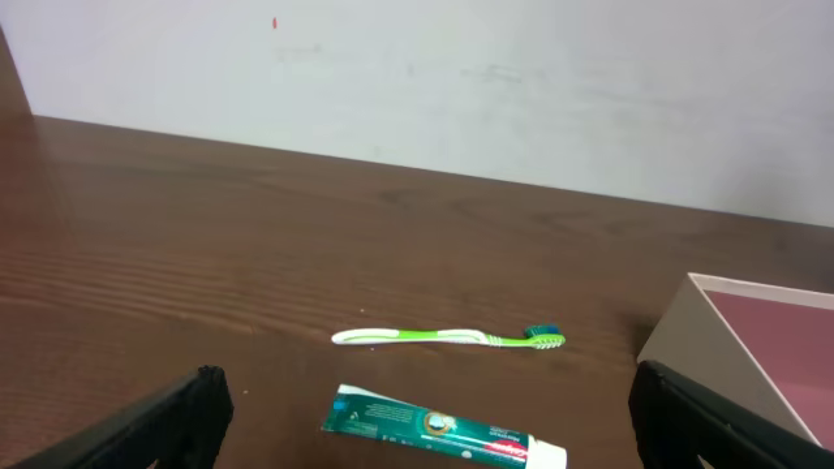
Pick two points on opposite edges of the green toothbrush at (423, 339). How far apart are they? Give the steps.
True size ≈ 18.8 cm
Edge pixels: (332, 341), (563, 336)
Size in pixels = √((563 - 332)² + (341 - 336)²) = 231 px
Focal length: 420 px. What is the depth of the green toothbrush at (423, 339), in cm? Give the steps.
Distance = focal length · true size / size in pixels = 420 · 18.8 / 231 = 34.2 cm
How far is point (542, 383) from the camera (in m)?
0.312
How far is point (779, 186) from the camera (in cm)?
60.6
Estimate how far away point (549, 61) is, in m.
0.528
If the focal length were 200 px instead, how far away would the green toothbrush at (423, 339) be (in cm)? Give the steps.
Distance = focal length · true size / size in pixels = 200 · 18.8 / 231 = 16.3 cm
